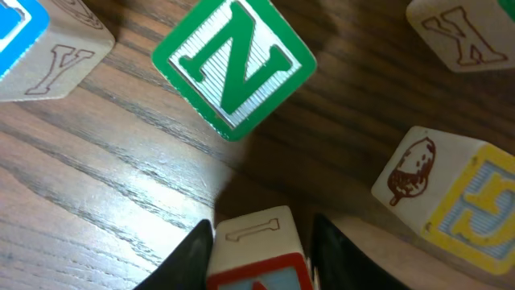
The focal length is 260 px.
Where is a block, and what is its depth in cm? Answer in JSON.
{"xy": [444, 185], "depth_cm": 7.0}
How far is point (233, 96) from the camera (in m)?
0.063
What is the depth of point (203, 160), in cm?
9.8
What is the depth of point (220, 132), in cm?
6.5
